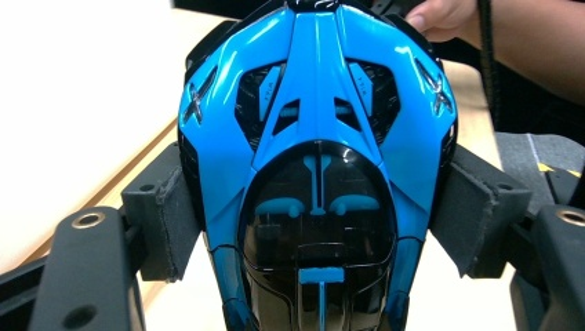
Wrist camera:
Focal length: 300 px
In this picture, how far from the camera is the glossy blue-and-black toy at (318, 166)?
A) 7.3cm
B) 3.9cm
A
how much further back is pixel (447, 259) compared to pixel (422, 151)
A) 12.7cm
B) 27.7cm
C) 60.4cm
A
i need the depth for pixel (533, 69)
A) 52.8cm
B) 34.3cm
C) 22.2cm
B
